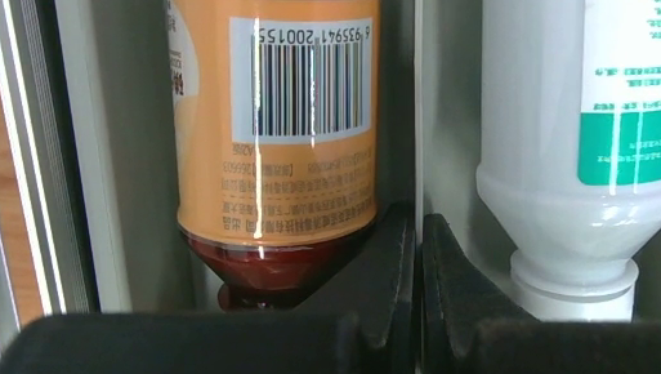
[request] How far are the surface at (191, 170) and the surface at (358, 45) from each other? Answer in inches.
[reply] approx 1.7 inches
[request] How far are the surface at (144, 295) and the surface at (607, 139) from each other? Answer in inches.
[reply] approx 4.3 inches
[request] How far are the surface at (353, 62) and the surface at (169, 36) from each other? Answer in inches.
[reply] approx 1.4 inches
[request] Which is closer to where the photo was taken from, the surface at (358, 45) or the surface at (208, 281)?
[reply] The surface at (358, 45) is closer.
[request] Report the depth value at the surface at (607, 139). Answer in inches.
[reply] Somewhere near 3.9 inches.
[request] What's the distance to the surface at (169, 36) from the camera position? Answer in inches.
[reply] That's 4.5 inches.
